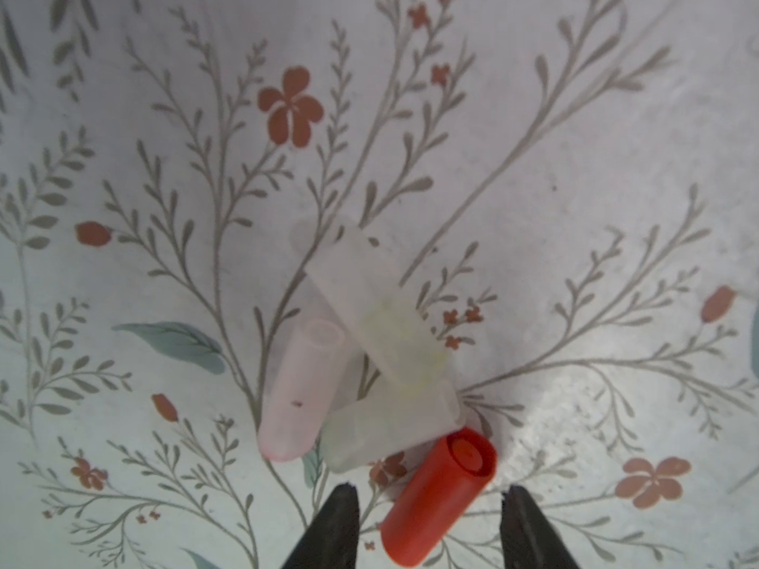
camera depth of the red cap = 4 in
